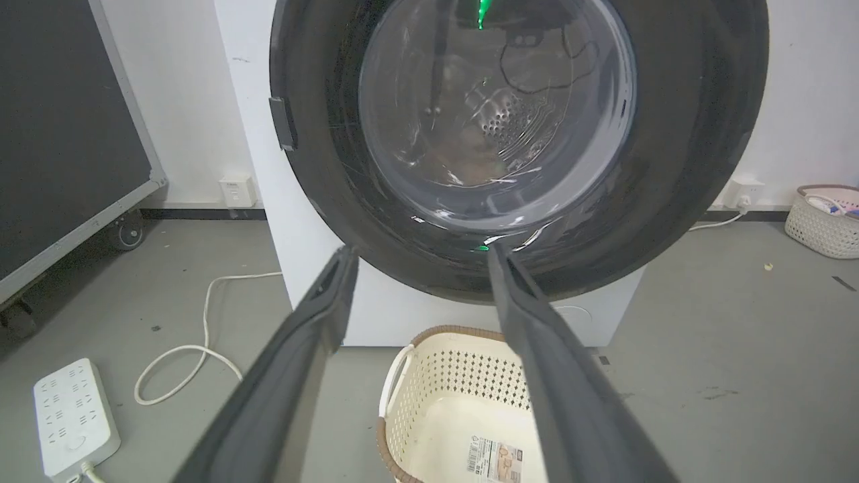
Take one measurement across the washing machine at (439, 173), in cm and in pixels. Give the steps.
Real size ≈ 56.3 cm
Edge pixels: (256, 173), (731, 173)
Apparent size = 731 - 256 = 475 px
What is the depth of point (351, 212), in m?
0.450
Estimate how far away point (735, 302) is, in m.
0.794
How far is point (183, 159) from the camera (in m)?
1.038
